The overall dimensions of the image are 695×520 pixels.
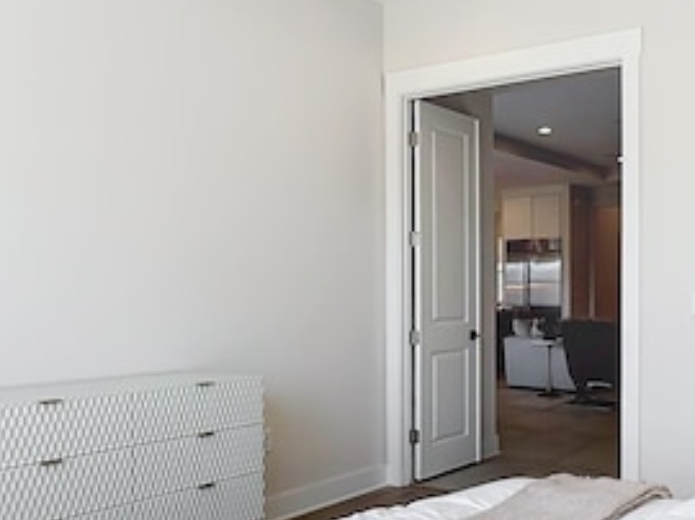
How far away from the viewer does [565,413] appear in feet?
24.4

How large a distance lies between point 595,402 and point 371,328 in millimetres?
4146

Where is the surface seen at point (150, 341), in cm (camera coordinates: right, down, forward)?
(-81, 35, 370)

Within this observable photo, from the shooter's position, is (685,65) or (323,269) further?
(323,269)

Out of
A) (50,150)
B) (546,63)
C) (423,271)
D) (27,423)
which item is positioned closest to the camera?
(27,423)

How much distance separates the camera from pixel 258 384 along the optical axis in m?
3.63

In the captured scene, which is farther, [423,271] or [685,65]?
[423,271]

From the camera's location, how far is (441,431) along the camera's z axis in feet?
16.4

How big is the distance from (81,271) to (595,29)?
2610 mm

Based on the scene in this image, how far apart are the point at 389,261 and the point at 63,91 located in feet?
6.74

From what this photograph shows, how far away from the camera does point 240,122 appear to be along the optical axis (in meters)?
4.07

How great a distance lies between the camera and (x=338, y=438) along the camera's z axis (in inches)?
179

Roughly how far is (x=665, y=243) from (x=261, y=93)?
208cm

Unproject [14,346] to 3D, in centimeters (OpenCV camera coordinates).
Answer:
(-120, 32, 328)

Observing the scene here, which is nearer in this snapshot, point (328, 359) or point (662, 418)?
point (662, 418)

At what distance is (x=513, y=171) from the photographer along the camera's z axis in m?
11.0

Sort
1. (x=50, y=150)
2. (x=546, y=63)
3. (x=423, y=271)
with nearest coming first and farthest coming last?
(x=50, y=150), (x=546, y=63), (x=423, y=271)

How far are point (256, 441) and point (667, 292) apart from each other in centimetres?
198

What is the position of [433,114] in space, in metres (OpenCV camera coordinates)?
(0.54, -0.87, 4.99)

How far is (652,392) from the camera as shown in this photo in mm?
3755

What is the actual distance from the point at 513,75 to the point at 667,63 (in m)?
0.83

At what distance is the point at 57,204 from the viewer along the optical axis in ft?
11.2

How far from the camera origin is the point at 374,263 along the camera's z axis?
4828 mm
